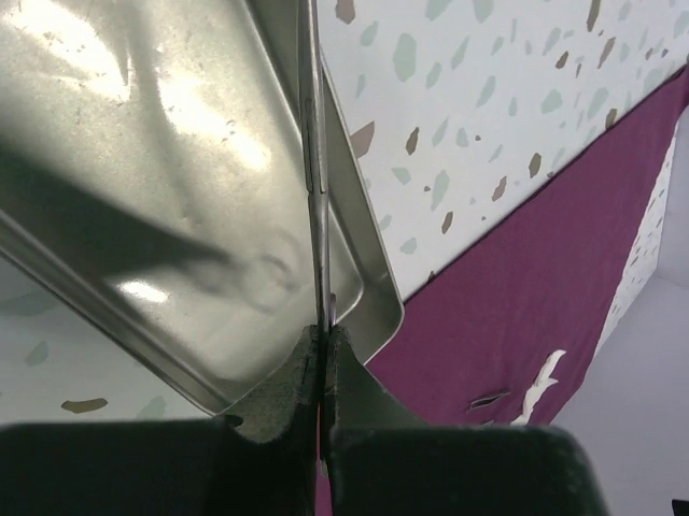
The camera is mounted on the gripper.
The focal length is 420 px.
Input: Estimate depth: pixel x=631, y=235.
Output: ~53.2 cm
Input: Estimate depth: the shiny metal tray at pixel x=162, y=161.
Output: ~12.4 cm
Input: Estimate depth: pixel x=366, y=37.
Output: ~15.0 cm
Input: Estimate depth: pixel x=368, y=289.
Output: ~21.4 cm
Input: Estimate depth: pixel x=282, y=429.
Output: ~6.4 cm
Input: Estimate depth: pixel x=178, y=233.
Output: ~13.7 cm
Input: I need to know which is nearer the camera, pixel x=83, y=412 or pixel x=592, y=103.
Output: pixel x=83, y=412
